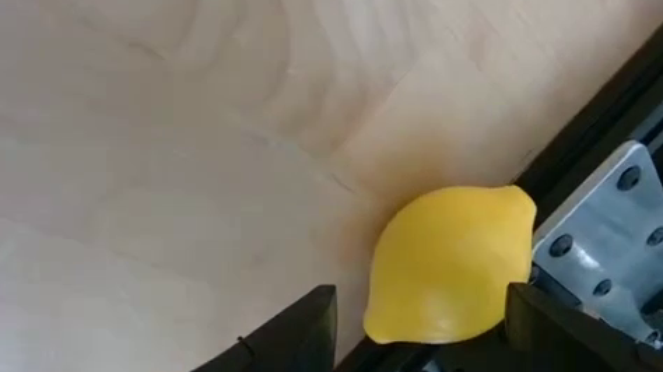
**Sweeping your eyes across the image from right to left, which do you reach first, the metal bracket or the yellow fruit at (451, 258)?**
the metal bracket

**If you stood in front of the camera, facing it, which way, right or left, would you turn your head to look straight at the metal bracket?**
left

